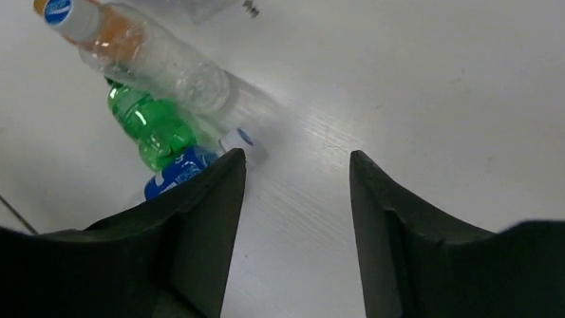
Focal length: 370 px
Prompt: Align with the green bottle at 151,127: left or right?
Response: left

